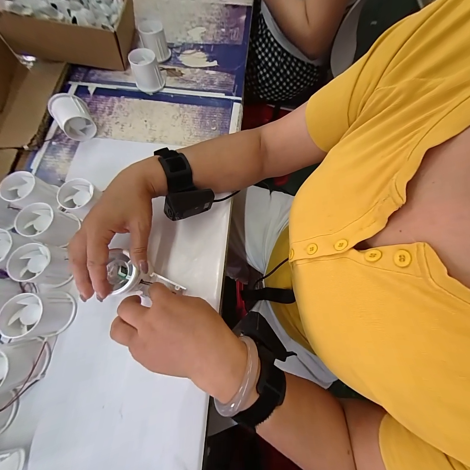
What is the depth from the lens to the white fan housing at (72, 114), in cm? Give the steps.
Edge pixels: (56, 93), (89, 139)
Real span across the line of sight ≈ 10.0 cm
Span in pixels = √((89 - 56)² + (139 - 93)²) = 57 px
Focal length ≈ 200 px
Depth = focal length · real span / span in pixels = 200 · 10.0 / 57 = 35.1 cm
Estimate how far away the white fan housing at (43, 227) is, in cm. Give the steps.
Edge pixels: (18, 212), (72, 236)
Real span across the line of sight ≈ 8.8 cm
Span in pixels = √((72 - 18)² + (236 - 212)²) = 59 px
Depth = focal length · real span / span in pixels = 200 · 8.8 / 59 = 29.8 cm
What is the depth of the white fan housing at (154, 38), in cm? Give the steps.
Edge pixels: (147, 19), (161, 62)
Real span across the line of sight ≈ 9.8 cm
Span in pixels = √((161 - 147)² + (62 - 19)²) = 45 px
Depth = focal length · real span / span in pixels = 200 · 9.8 / 45 = 43.6 cm
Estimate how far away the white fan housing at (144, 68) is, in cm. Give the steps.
Edge pixels: (137, 48), (154, 93)
Real span across the line of sight ≈ 9.6 cm
Span in pixels = √((154 - 137)² + (93 - 48)²) = 48 px
Depth = focal length · real span / span in pixels = 200 · 9.6 / 48 = 40.0 cm
